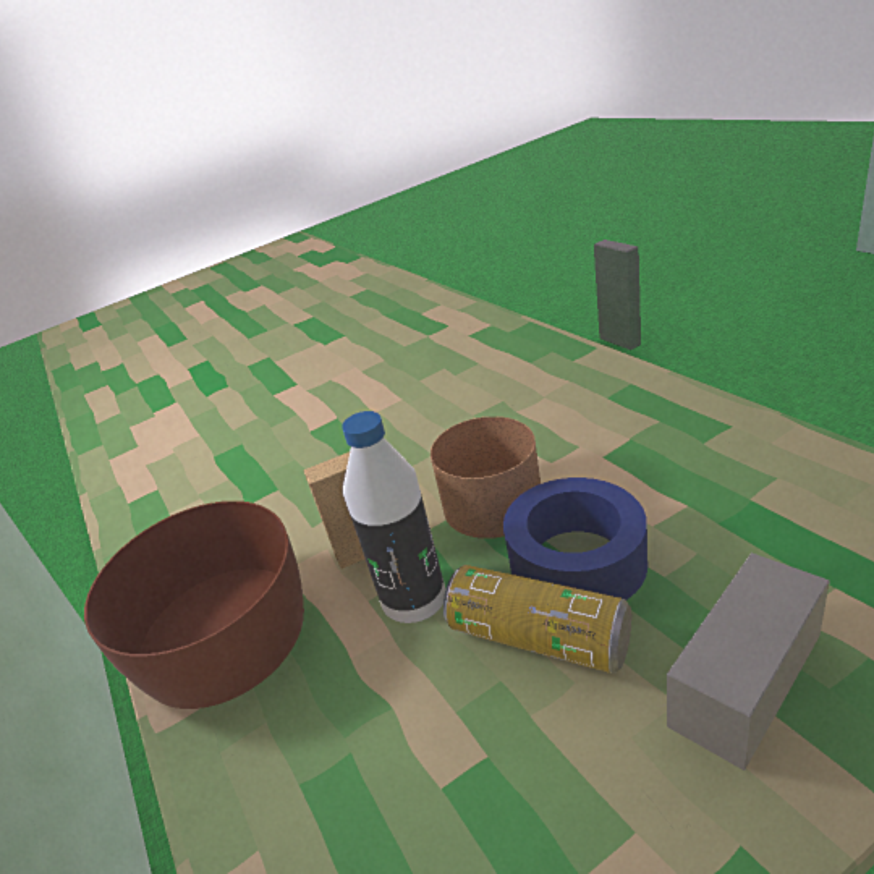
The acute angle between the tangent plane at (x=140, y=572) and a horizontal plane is 85 degrees.
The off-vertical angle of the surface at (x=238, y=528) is 5 degrees.
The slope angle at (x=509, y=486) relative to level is 90 degrees.
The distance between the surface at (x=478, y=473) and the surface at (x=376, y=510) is 23.4 centimeters.
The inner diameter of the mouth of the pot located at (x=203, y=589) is 17.5 centimeters.
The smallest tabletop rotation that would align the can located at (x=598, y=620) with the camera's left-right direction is 25 degrees.
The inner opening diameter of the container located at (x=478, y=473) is 9.7 centimeters.
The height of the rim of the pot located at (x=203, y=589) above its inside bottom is 8.0 centimeters.
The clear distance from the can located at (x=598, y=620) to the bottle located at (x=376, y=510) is 2.1 centimeters.
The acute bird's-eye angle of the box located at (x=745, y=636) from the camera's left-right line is 49 degrees.
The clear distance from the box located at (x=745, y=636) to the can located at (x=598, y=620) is 4.1 centimeters.
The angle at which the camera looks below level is 33 degrees.
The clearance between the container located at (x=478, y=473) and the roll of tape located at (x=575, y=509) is 0.7 centimeters.
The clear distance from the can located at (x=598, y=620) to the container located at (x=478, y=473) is 7.2 centimeters.
